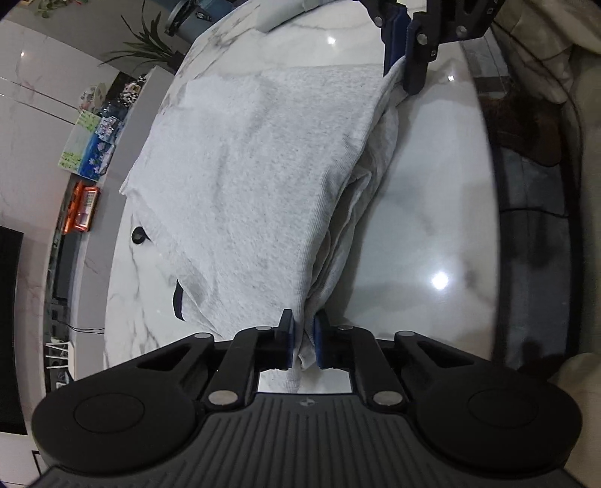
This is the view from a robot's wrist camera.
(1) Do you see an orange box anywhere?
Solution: Yep.
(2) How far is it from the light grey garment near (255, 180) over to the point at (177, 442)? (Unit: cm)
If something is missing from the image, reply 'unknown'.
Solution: A string stretched from the light grey garment near (255, 180) to the point at (177, 442) would measure 16.9 centimeters.
